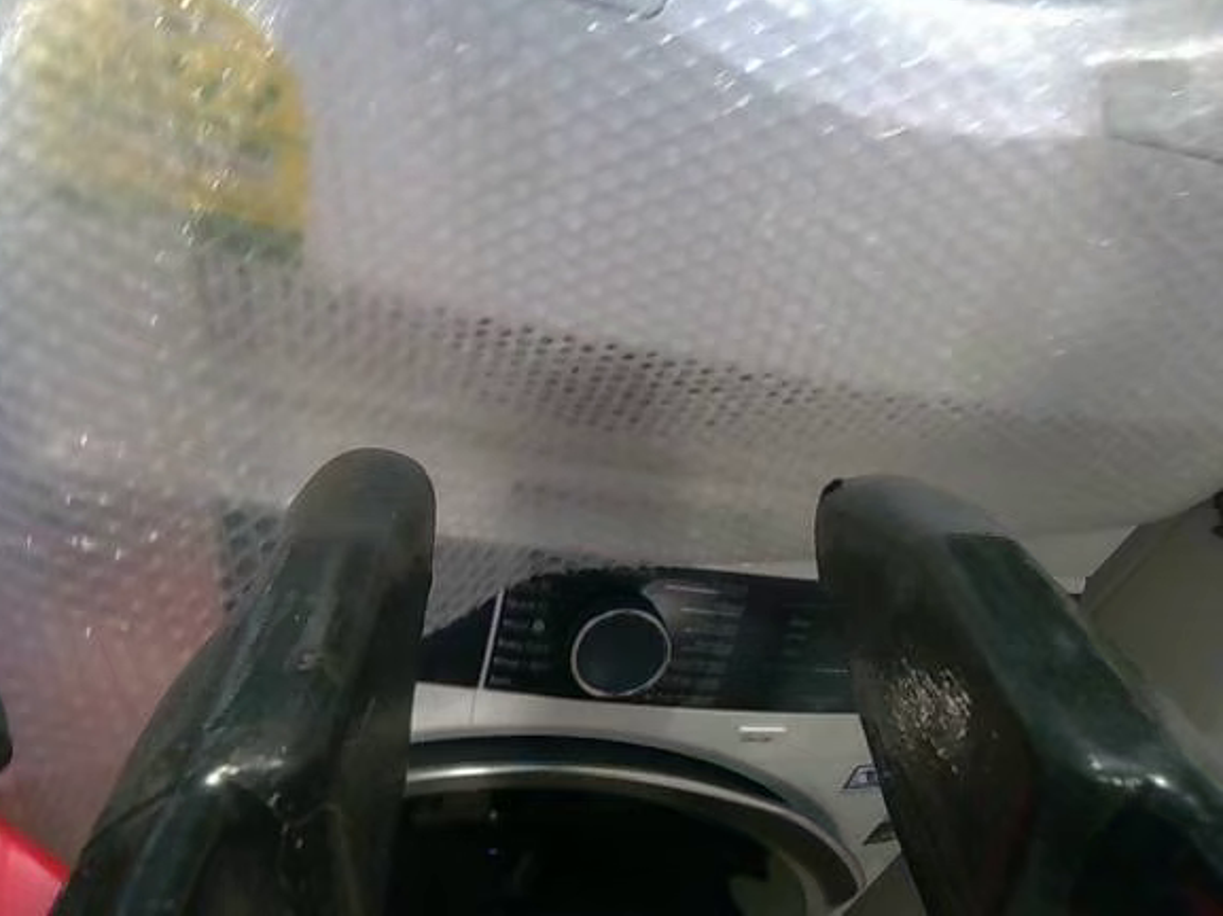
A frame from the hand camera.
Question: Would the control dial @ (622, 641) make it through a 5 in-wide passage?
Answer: yes

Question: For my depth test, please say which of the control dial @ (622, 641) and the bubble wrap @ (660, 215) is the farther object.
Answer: the control dial

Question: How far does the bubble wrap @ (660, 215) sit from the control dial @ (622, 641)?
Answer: 22.6 cm

